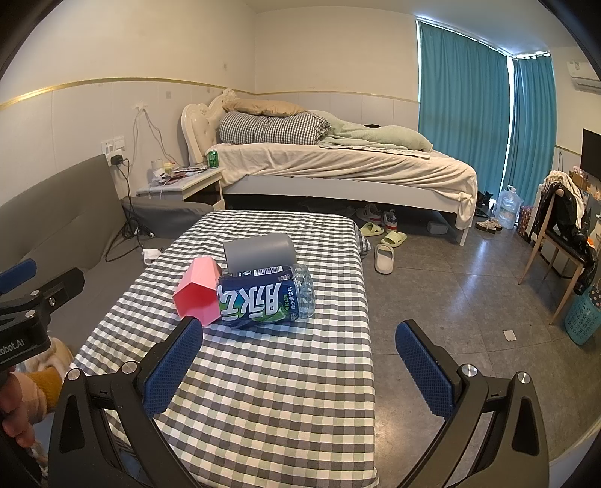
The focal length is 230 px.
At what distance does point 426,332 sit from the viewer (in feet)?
2.768

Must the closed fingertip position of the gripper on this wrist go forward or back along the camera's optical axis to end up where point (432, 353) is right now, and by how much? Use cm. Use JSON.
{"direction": "back", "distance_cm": 5.6}

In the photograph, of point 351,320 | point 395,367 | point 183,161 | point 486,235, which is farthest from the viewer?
point 486,235

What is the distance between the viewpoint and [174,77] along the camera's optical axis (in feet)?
3.672

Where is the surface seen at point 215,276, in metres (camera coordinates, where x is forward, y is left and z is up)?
(0.294, 0.113, -0.031)

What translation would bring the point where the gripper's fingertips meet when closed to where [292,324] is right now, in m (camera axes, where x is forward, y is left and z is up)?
(0.155, 0.011, -0.054)

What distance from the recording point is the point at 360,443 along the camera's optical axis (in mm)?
150

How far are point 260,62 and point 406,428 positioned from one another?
3.504 meters

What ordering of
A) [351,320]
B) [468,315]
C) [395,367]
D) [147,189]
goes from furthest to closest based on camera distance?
[147,189], [468,315], [395,367], [351,320]

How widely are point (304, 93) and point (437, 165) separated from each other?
194.8 centimetres

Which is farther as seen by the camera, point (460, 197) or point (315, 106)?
point (315, 106)

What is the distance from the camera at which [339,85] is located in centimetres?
222.7

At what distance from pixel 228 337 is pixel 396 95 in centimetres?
304.0

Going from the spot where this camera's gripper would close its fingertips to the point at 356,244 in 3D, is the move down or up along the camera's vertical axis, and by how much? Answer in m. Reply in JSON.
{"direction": "up", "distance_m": 0.053}

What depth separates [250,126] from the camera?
1.538m

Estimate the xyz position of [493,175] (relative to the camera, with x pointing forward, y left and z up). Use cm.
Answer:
(228.4, -270.9, 108.1)

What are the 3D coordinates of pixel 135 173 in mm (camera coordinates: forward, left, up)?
(1059, 981, 469)

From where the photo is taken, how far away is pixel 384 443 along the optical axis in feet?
1.587

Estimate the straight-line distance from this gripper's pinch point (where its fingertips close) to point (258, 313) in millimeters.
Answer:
130

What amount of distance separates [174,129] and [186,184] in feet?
2.082

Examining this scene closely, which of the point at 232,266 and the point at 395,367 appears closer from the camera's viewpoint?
the point at 232,266

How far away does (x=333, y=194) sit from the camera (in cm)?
145.9

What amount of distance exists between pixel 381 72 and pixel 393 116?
0.601 meters

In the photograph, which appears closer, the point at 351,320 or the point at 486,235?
the point at 351,320

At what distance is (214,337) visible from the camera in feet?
0.851

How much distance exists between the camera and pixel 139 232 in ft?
3.007

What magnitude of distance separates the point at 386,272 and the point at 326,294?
967 mm
